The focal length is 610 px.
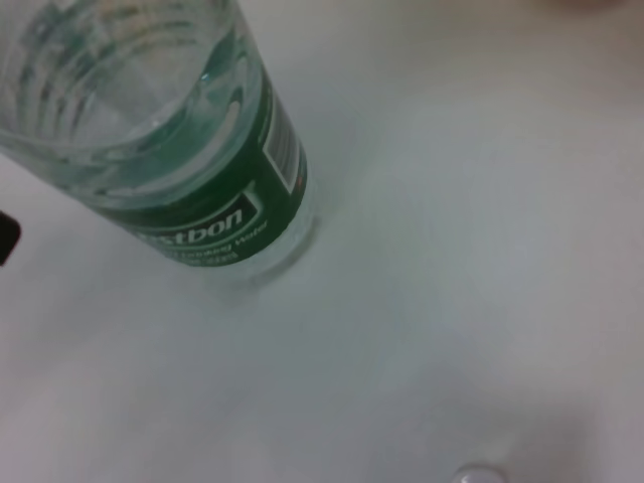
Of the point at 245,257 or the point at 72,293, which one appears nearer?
the point at 245,257

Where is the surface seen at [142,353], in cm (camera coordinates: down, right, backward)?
(3.9, -6.5, -21.4)

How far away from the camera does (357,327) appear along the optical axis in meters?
0.20

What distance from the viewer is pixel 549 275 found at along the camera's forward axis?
195 millimetres

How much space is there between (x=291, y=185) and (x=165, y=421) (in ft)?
0.31

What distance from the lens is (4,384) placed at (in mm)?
222

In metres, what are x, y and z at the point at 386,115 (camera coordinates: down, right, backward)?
(-0.046, 0.021, -0.220)

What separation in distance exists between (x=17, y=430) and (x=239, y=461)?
3.27 inches

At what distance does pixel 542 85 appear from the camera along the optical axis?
0.21m

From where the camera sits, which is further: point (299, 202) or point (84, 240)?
point (84, 240)

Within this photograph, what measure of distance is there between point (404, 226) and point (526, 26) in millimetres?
85

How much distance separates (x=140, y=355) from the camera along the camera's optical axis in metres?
0.21

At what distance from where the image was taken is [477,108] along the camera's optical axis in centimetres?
21.4

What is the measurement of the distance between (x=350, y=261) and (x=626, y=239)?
0.287 feet

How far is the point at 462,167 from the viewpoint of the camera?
209 mm

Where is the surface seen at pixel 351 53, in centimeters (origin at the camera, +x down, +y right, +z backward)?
(-7.1, 0.9, -22.9)

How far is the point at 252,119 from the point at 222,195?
0.02 metres

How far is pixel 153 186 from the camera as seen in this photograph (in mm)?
129

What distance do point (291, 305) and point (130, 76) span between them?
0.11m

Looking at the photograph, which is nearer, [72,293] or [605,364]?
[605,364]

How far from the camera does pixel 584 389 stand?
18.4cm
